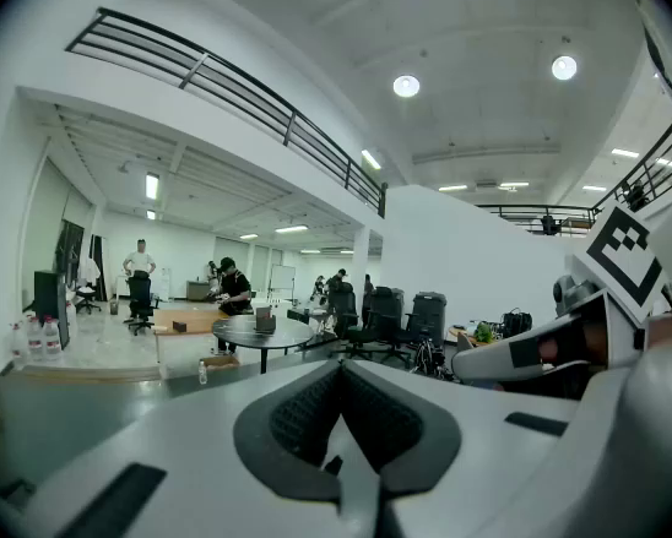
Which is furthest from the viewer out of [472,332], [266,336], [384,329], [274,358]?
[384,329]

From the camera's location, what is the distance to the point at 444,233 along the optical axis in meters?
3.96

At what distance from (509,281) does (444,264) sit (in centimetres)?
155.0

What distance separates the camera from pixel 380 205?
484.7 centimetres

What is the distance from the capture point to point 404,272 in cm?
435.0

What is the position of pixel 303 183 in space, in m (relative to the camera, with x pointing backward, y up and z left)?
(-2.548, 1.251, 0.475)

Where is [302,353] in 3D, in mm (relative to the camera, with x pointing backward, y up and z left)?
(-2699, -1311, 526)

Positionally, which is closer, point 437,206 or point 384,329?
point 384,329

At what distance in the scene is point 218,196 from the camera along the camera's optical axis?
3.52m

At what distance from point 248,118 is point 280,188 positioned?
50.05 inches

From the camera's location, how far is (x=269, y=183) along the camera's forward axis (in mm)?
2926

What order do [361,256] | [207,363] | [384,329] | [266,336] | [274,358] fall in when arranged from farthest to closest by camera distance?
1. [361,256]
2. [384,329]
3. [274,358]
4. [207,363]
5. [266,336]

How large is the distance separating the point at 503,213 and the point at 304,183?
5.92m

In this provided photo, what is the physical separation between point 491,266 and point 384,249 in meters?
2.58

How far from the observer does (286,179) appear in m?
2.32

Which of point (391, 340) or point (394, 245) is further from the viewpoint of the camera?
point (394, 245)

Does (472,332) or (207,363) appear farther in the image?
(207,363)

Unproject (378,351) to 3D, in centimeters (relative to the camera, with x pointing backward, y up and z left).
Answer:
(-279.9, -132.9, -67.9)

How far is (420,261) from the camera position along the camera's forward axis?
4.19 meters

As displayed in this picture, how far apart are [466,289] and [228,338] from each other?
4424mm

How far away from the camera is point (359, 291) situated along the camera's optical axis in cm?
397.6

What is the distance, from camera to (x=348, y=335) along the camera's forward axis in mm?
2462

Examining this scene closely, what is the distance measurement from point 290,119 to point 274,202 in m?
1.66
